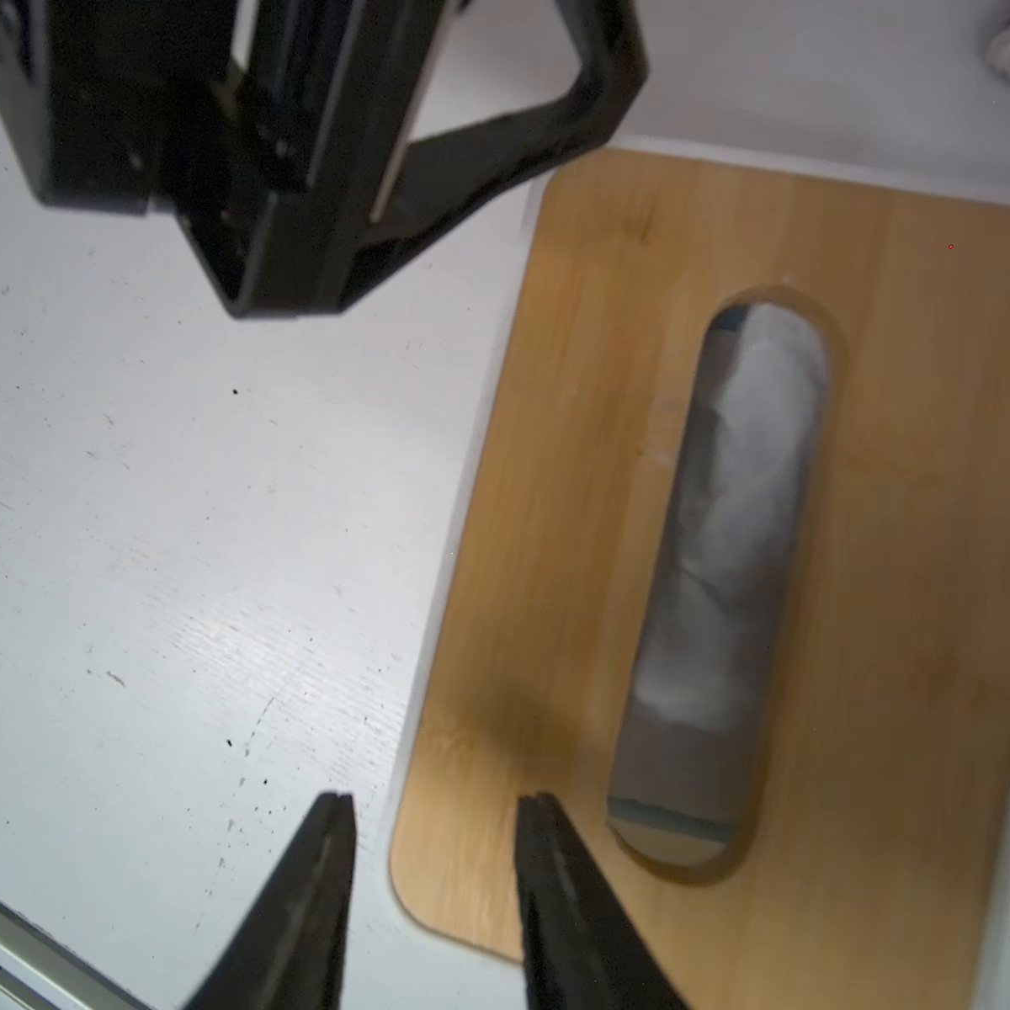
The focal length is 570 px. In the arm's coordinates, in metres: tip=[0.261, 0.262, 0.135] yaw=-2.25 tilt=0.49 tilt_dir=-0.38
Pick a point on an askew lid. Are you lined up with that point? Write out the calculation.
Askew lid: at (921, 524)
Going straight down, the gripper lands at: (450, 745)
Offset right in the image ≈ 0.097 m
Offset up in the image ≈ 0.046 m
Image right, in the arm's axes = (cos(yaw), sin(yaw)) = (cos(-2.25), sin(-2.25)) = (-0.628, -0.778)
Image up, in the arm's axes = (-sin(yaw), cos(yaw)) = (0.778, -0.628)
Move = offset right × image right + offset up × image up = 0.097 × (-0.628, -0.778) + 0.046 × (0.778, -0.628) = (-0.025, -0.104) m
New position = tip + move = (0.261, 0.262) + (-0.025, -0.104) = (0.236, 0.158) m
Distance to move = √((-0.025)² + (-0.104)²) = 0.107 m
Lined up (within 0.02 m)? 0.107 ≥ 0.02, so no
